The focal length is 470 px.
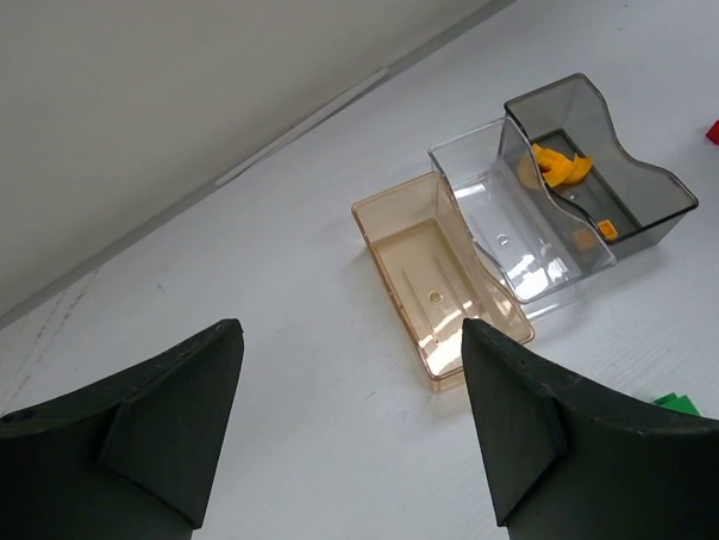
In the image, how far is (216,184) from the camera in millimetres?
508

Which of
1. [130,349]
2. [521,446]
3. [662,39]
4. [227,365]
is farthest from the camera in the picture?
[662,39]

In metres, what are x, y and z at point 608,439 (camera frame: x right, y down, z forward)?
(0.032, 0.022, 0.058)

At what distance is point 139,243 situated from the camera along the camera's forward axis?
485mm

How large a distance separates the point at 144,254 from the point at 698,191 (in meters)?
0.537

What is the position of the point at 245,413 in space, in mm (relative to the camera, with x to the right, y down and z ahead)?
(-96, 120, 390)

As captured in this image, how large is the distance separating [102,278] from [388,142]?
0.325 metres

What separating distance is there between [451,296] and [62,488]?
0.367 m

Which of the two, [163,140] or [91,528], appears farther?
[163,140]

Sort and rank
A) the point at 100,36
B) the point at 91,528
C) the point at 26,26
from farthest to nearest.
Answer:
the point at 100,36
the point at 26,26
the point at 91,528

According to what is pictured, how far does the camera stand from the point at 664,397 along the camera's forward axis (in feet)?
1.091

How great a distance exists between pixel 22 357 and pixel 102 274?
0.343 ft

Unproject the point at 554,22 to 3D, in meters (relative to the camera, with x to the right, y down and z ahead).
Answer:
(0.228, -0.289, 0.541)

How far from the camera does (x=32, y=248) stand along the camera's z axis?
45.4cm

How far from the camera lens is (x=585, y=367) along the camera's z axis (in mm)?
368

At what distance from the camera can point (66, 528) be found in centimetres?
6.7

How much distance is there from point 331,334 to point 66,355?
0.255m

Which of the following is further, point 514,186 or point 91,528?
point 514,186

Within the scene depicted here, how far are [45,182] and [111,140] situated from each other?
0.068 m

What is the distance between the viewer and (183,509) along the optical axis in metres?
0.105

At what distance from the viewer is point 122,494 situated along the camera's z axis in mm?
79

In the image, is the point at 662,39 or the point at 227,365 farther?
the point at 662,39

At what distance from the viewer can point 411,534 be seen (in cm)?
33.4
